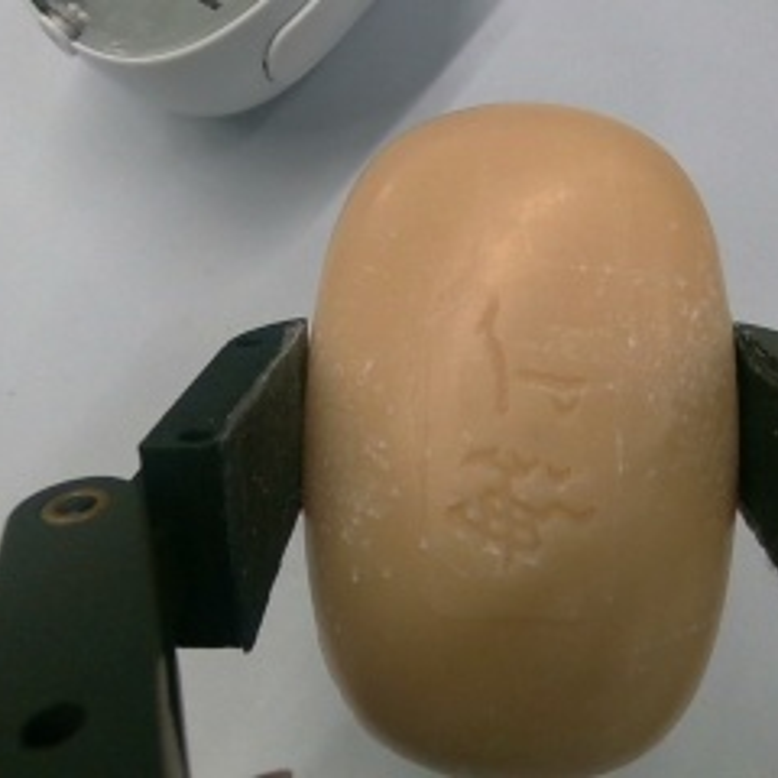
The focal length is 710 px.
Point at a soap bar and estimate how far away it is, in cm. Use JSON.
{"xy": [520, 468], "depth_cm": 7.7}
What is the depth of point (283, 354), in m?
0.090
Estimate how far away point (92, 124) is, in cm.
21.2
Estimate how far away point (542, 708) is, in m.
0.081
